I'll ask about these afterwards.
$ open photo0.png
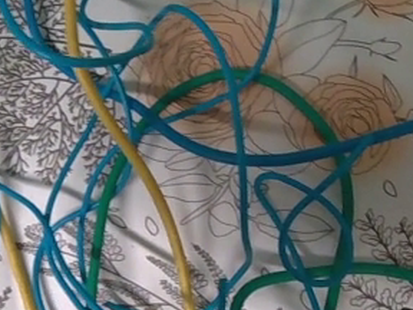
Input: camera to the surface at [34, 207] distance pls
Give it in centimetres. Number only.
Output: 16.6
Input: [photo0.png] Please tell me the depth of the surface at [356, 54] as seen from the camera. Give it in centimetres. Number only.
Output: 15.1
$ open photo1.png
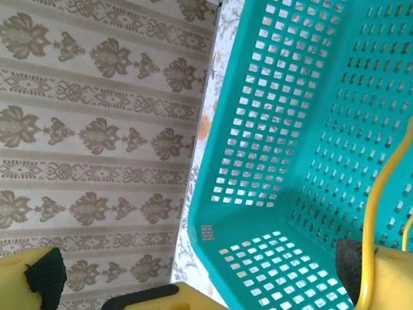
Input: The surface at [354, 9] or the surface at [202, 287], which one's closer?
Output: surface at [354, 9]
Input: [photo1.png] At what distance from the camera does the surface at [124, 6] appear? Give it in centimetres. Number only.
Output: 48.5
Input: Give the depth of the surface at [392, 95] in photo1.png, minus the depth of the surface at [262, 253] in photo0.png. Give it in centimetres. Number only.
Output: 8.6
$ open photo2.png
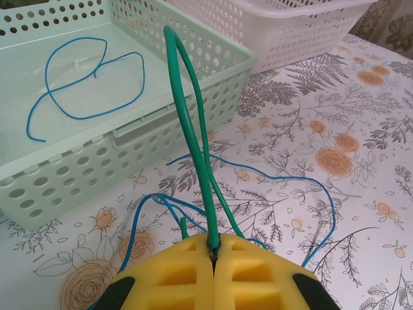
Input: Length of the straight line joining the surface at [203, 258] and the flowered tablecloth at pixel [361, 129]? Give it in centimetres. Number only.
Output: 31.9
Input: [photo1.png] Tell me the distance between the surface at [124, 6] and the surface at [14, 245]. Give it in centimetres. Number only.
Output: 45.8
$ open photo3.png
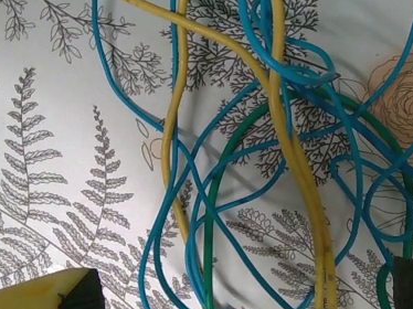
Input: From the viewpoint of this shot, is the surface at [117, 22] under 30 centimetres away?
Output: yes
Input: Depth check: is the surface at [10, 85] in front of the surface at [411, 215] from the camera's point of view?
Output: no
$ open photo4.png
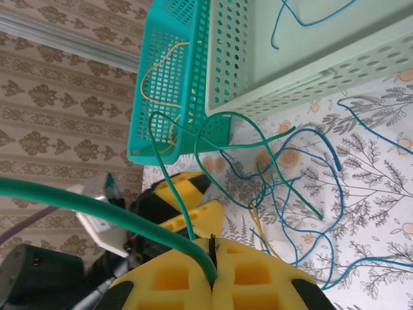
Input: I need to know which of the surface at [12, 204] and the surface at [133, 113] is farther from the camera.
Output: surface at [12, 204]
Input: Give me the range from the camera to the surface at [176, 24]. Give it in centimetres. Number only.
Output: 57.4
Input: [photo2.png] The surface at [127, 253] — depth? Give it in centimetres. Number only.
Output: 18.1
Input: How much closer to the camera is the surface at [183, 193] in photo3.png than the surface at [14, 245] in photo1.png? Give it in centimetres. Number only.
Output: 32.9
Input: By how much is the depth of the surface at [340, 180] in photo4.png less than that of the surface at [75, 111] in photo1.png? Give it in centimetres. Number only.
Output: 23.3
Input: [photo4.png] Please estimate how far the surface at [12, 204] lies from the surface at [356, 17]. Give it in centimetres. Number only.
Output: 81.6
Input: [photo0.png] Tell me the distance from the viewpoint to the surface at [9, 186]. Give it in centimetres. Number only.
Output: 16.8
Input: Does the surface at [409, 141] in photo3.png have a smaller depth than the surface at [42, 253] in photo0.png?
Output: yes
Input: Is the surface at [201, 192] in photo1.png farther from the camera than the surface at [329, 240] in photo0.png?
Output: yes
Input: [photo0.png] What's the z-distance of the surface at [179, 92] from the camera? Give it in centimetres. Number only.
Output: 15.9
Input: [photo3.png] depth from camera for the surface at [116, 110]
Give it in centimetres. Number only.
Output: 15.7
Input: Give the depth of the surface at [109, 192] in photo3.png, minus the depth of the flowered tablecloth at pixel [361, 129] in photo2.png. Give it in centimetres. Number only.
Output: -15.8
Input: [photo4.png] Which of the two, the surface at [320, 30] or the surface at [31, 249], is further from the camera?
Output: surface at [320, 30]
